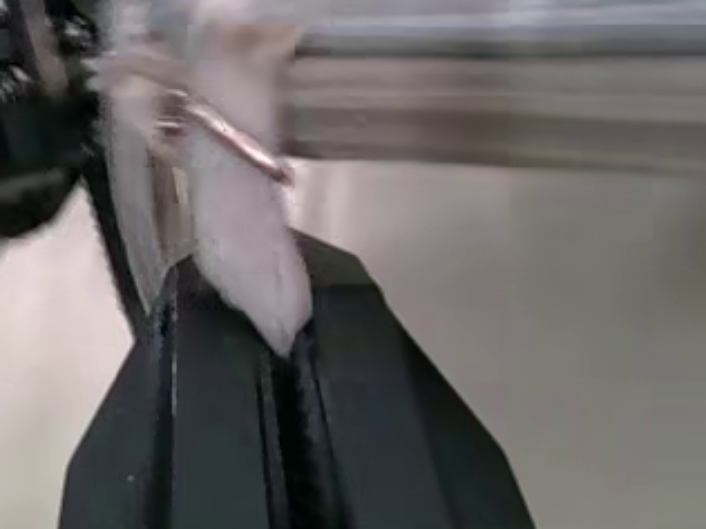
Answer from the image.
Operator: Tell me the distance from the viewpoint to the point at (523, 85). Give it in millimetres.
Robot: About 76 mm.
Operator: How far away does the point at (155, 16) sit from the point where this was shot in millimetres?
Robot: Its depth is about 82 mm.
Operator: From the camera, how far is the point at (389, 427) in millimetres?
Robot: Roughly 65 mm from the viewpoint.
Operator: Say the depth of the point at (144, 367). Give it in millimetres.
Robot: 68 mm or so.
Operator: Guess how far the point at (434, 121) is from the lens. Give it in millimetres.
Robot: It's roughly 80 mm from the lens.
